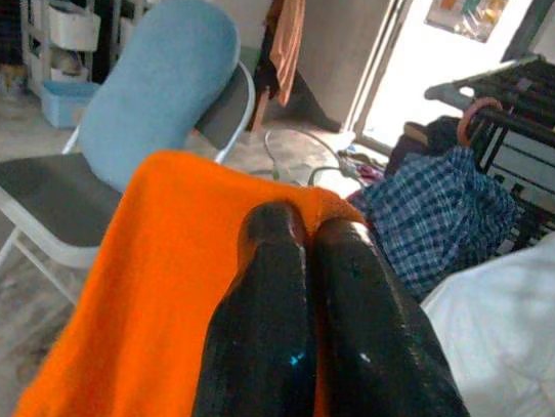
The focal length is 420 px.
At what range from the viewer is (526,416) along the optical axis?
63.3 centimetres

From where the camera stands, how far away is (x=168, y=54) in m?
0.906

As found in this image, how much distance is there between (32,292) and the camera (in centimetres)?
109.3

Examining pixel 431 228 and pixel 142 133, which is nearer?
pixel 431 228

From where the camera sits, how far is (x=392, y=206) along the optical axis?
61.1 cm

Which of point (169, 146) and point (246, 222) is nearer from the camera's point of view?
point (246, 222)

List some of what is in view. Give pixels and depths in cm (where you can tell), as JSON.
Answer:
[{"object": "shirt", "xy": [152, 298]}, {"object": "dark rack", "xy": [520, 85], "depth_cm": 71.9}]

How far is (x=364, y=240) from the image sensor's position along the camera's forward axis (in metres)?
0.078

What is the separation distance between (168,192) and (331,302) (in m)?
0.085

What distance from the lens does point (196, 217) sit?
127 millimetres

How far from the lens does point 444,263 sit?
0.584m

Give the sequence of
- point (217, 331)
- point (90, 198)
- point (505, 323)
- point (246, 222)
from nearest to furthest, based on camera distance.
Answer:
point (217, 331) < point (246, 222) < point (505, 323) < point (90, 198)

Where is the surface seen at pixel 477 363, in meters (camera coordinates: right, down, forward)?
(0.282, 0.218, 0.580)

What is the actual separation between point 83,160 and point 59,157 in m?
0.052

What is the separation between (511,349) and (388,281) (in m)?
0.614

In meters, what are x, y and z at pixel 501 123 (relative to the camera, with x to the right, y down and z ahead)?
(0.311, -0.118, 0.570)

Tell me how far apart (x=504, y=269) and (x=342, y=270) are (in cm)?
53.6

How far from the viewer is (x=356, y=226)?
84 millimetres
